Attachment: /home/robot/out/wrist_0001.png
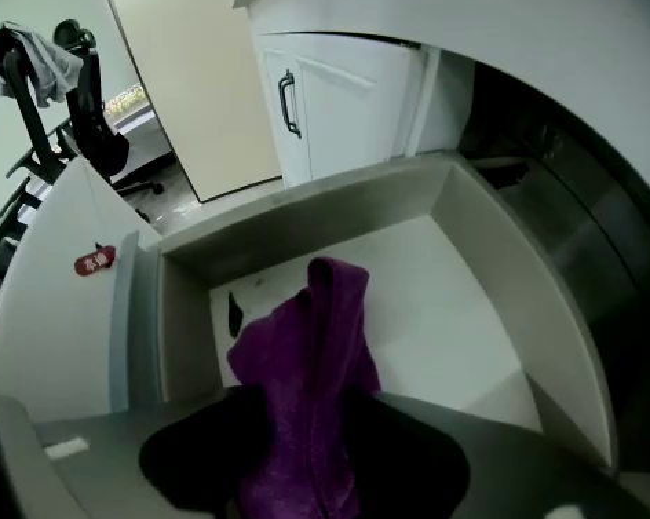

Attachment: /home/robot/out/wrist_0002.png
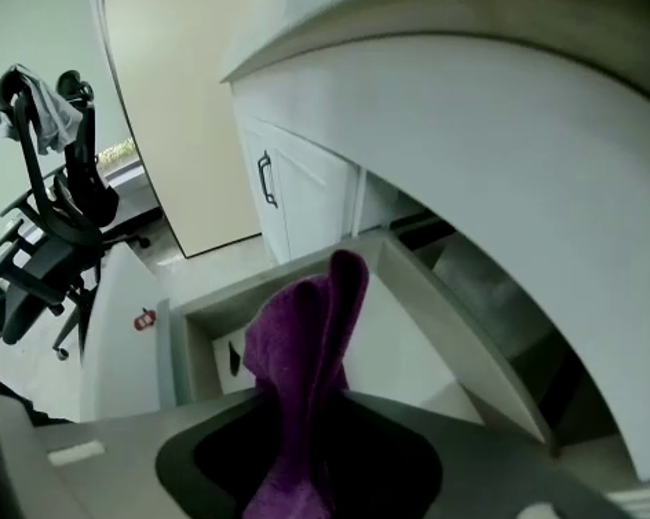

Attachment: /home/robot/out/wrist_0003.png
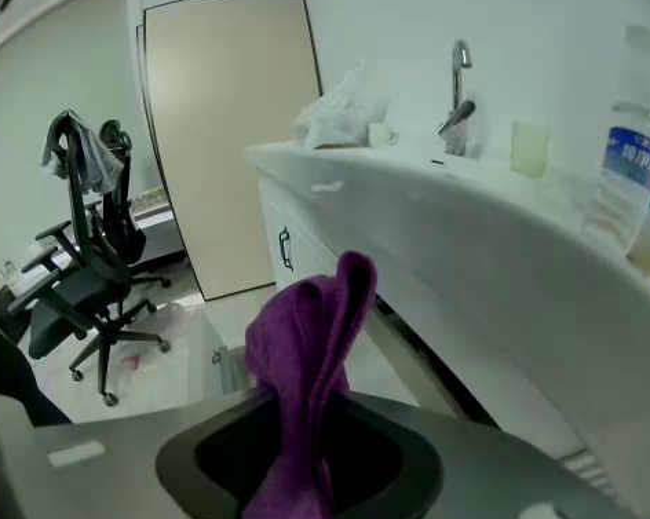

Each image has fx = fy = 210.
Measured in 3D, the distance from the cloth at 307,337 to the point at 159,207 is 217.7 cm.
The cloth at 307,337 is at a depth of 8.9 cm.
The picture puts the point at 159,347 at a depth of 81.2 cm.
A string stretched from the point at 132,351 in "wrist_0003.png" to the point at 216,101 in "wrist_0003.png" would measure 140.9 cm.
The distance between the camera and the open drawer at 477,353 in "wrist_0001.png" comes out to 11.8 cm.
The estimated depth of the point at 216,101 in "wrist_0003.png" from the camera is 84.8 cm.
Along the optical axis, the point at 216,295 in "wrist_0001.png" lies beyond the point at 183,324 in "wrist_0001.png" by 4.7 cm.
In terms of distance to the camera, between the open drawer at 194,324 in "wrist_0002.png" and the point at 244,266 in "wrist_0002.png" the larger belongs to the point at 244,266 in "wrist_0002.png".
